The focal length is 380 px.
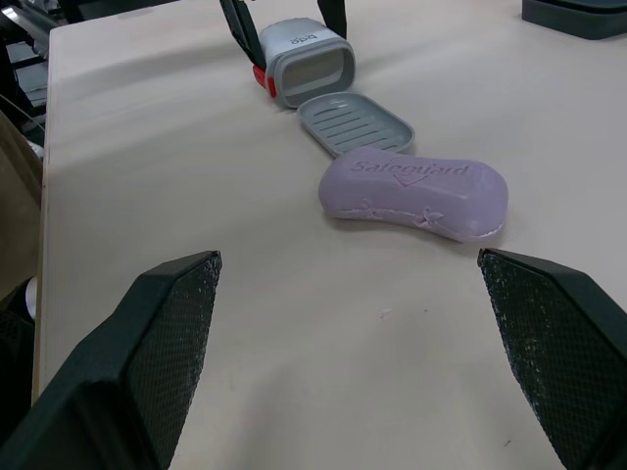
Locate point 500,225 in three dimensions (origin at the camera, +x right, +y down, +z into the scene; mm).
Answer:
(78, -4, 164)

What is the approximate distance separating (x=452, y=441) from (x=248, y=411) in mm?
61

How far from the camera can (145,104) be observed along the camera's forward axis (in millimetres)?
360

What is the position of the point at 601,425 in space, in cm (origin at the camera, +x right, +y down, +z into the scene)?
(4.5, 3.0, 6.1)

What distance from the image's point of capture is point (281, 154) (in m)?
0.259

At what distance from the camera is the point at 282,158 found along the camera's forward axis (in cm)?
25.4

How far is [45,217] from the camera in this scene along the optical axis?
0.240 m

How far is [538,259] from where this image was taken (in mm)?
87

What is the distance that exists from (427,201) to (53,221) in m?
0.223

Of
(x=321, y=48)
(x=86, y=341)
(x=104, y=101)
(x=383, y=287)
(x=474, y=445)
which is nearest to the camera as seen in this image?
(x=86, y=341)

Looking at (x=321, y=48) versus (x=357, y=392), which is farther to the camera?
(x=321, y=48)

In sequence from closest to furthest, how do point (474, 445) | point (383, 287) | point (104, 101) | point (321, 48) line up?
point (474, 445)
point (383, 287)
point (321, 48)
point (104, 101)

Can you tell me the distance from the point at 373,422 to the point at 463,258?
80mm

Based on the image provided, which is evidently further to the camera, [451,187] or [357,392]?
[451,187]

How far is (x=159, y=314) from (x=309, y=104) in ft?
0.830

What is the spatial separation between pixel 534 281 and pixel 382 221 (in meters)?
0.108

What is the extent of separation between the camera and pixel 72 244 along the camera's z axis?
21.8cm

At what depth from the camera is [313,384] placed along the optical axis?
12.6cm

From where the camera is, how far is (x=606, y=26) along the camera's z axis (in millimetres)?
333

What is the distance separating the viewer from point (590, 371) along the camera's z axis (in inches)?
2.48

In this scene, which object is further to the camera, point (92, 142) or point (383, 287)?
point (92, 142)

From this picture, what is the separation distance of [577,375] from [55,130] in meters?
0.410

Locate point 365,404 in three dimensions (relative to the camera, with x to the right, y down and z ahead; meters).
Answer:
(0.015, 0.053, 0.118)
